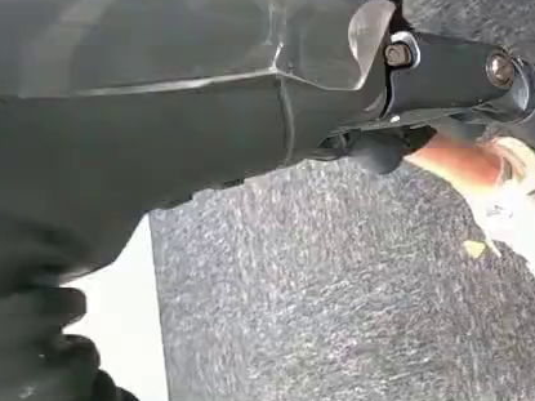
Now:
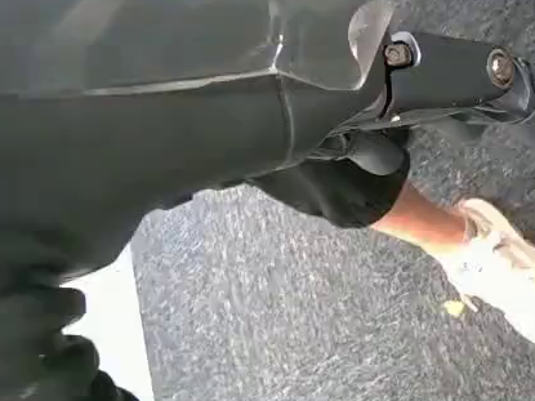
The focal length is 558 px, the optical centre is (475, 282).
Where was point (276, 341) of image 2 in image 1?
[285, 257]
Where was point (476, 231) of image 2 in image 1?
[511, 173]
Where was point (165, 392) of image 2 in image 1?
[169, 293]
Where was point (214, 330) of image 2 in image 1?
[223, 238]
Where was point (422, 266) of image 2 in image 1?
[445, 200]
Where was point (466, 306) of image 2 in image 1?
[487, 248]
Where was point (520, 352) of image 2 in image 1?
out of view
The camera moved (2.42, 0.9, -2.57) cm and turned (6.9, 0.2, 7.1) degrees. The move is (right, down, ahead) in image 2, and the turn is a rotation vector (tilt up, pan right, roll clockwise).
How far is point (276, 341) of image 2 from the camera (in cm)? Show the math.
Same point in image 1: (285, 257)
Lens distortion: small
Without the rotation = (285, 257) rotated by (-6.9, -0.2, -7.1) degrees = (285, 348)
Parallax in x = 285 - 276 = 9 px, too small to triangulate
Depth ~ 96.7 cm
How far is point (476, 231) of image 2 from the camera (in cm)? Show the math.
Same point in image 1: (511, 173)
Lens distortion: small
Without the rotation = (511, 173) rotated by (-6.9, -0.2, -7.1) degrees = (499, 238)
Parallax in x = 499 - 476 = 23 px
Pixels from centre = 499 - 475 = 24 px
Depth = (focal length * move right - pixels from centre * move ahead) / parallax = (558 * 2.42 - 24 * (-2.57)) / 23 = (1350.36 - (-61.68)) / 23 = 1412.04 / 23 = 61.4 cm
